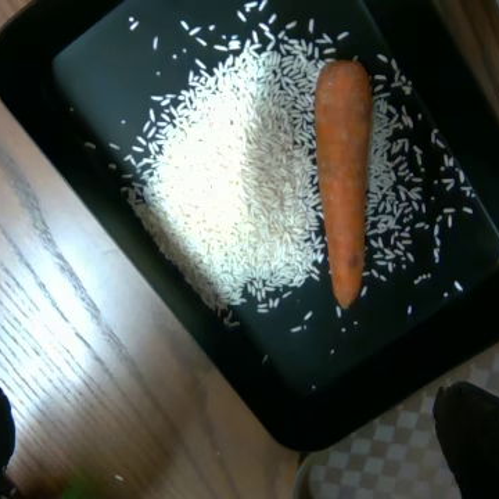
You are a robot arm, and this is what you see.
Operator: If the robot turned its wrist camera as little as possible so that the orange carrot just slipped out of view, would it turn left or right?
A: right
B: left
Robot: B
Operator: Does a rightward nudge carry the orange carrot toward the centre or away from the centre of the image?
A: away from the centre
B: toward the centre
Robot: A
